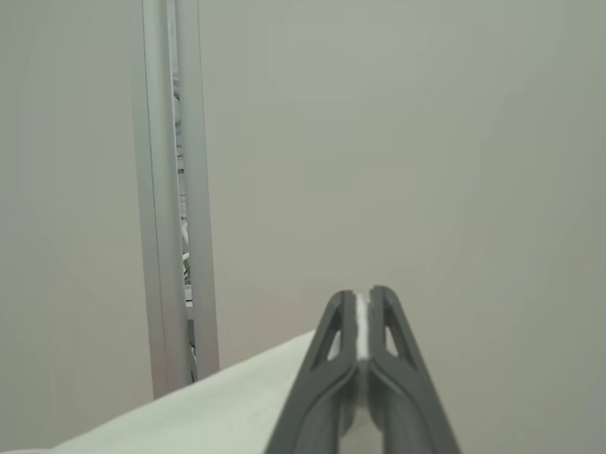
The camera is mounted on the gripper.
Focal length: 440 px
What's the camera's distance to the point at (57, 259)?
a: 57cm
b: 30cm
=> a: 57cm
Compute the norm of the vector from the point at (8, 404) to the point at (23, 427).
a: 15cm
b: 2cm
c: 4cm
d: 8cm
=> c: 4cm
Which one is farther, camera-wise: the point at (23, 427) or the point at (354, 85)?
a: the point at (354, 85)
b: the point at (23, 427)
=> b: the point at (23, 427)
Which is at less depth: the point at (8, 404) or the point at (344, 121)?
a: the point at (8, 404)
b: the point at (344, 121)
=> b: the point at (344, 121)
From where the camera is, is the point at (60, 207) the more distant one compared to the point at (361, 157)?
a: No
b: Yes
=> b: Yes
